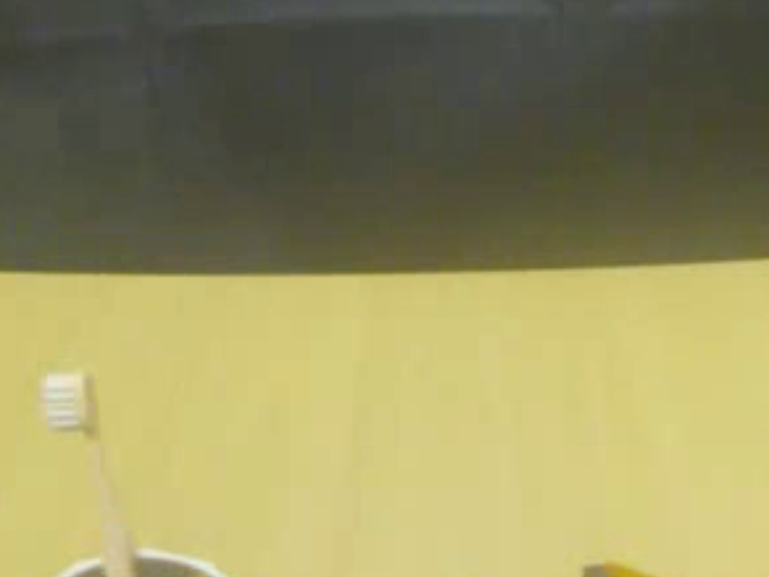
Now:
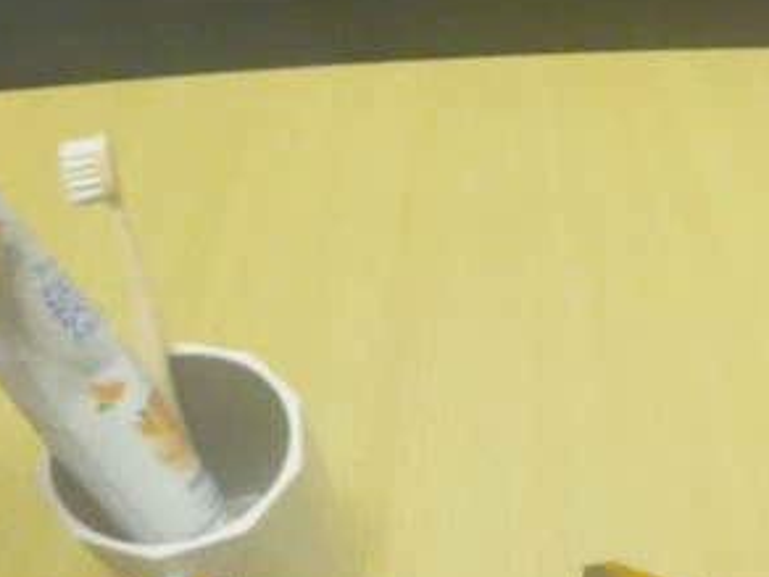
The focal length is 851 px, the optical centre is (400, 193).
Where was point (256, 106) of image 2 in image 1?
[219, 309]
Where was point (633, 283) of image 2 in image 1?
[567, 499]
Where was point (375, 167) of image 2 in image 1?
[329, 378]
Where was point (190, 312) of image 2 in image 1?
[152, 521]
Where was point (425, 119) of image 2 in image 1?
[379, 332]
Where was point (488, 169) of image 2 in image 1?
[436, 385]
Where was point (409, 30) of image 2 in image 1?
[368, 238]
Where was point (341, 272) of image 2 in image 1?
[292, 482]
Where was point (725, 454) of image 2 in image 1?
out of view
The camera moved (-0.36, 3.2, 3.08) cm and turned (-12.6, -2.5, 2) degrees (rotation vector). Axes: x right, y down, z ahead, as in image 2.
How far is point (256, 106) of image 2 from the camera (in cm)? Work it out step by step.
Match in image 1: (219, 309)
Lens distortion: too large to triangulate
Depth by eye ≈ 56.7 cm
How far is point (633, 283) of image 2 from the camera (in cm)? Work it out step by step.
Match in image 1: (567, 499)
Lens distortion: too large to triangulate
Depth by eye ≈ 38.2 cm
